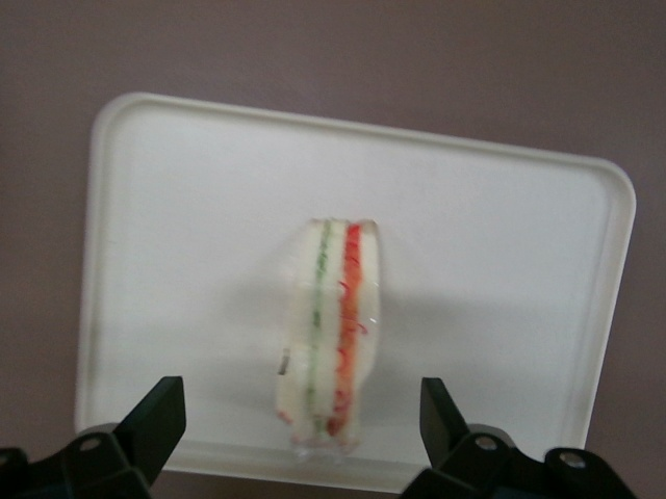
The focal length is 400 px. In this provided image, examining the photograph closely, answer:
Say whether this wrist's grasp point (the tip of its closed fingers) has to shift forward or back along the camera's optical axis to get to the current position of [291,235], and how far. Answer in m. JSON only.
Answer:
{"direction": "forward", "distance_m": 0.126}

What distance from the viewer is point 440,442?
11.9cm

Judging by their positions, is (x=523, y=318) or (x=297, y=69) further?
(x=523, y=318)

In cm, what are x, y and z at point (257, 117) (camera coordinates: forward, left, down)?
(28.0, 5.4, -9.5)

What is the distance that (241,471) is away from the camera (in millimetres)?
307

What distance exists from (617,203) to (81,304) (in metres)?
0.40

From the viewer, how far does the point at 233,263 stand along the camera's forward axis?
0.29 metres

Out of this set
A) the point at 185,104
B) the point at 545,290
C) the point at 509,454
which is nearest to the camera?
the point at 509,454

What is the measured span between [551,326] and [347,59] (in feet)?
0.81

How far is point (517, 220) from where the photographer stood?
294mm

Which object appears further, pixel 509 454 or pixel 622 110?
pixel 622 110

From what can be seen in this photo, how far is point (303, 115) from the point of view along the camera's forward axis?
0.913 feet

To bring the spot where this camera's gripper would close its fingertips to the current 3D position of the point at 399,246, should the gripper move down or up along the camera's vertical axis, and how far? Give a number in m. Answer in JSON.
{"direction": "up", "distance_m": 0.058}

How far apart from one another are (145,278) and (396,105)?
8.55 inches

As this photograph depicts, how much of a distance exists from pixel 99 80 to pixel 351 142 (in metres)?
0.18

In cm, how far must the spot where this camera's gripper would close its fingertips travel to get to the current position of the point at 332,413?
8.3

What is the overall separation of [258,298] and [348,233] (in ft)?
0.27

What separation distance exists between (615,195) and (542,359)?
0.13m

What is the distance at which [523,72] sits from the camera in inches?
11.12

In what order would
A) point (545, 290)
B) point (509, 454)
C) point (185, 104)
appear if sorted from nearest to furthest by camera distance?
point (509, 454) < point (185, 104) < point (545, 290)

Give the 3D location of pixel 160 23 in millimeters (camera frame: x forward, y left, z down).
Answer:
(273, 119, -158)

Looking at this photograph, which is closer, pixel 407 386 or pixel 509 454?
pixel 509 454

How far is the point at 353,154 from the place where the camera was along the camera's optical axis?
284mm

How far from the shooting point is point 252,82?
278mm

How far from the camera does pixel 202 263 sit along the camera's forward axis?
0.949 feet

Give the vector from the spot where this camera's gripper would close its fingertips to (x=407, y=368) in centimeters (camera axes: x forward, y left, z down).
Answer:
(14.0, -6.6, 3.3)

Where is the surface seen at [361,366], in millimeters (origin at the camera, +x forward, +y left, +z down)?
(237, -15, 66)
